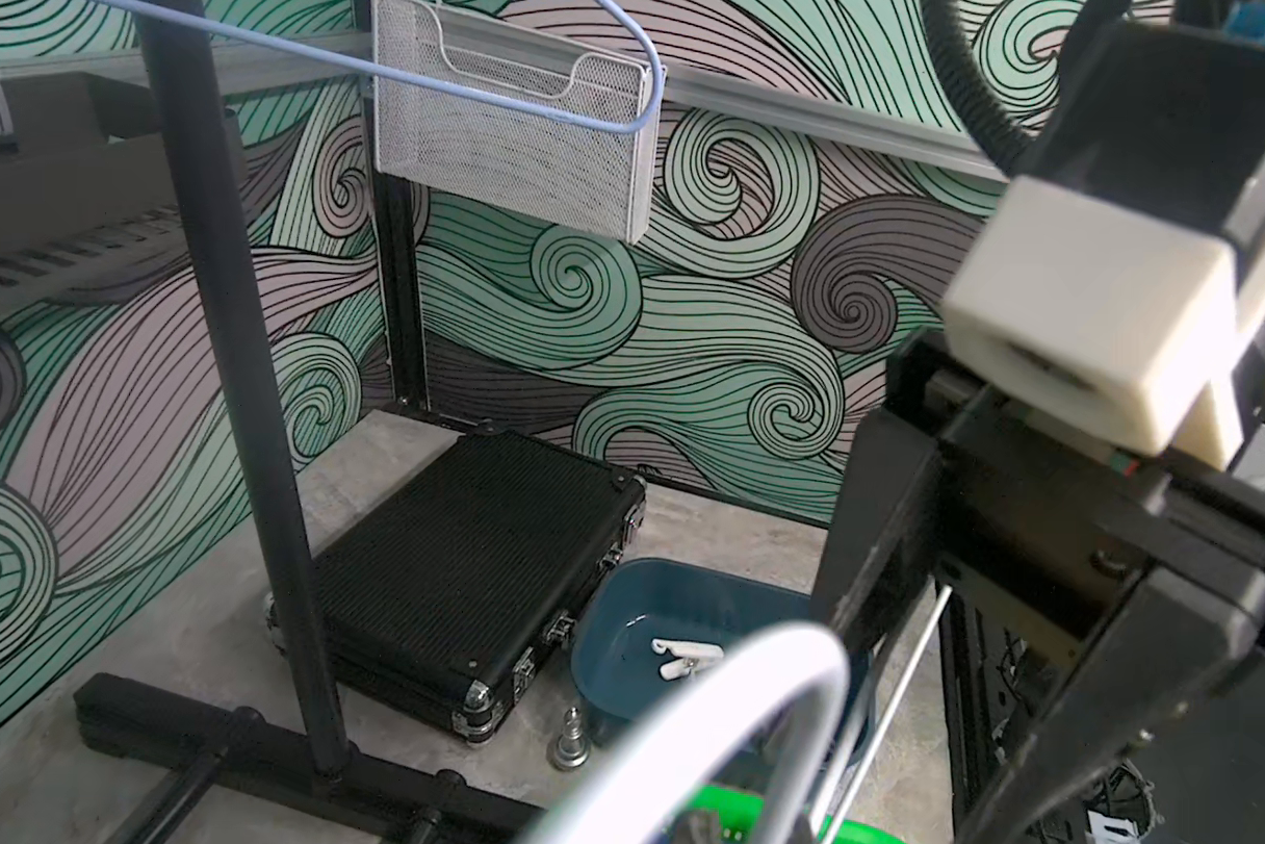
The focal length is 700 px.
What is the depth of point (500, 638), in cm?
55.7
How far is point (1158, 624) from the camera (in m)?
0.140
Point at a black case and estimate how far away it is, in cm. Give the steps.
Location: (463, 578)
Edges: (378, 698), (543, 443)
Size in pixels = sqrt((543 - 378)^2 + (698 - 443)^2) = 304 px
Actual size ≈ 28.5 cm
Depth = focal length * actual size / size in pixels = 700 * 28.5 / 304 = 65.6 cm
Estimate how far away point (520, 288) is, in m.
0.851
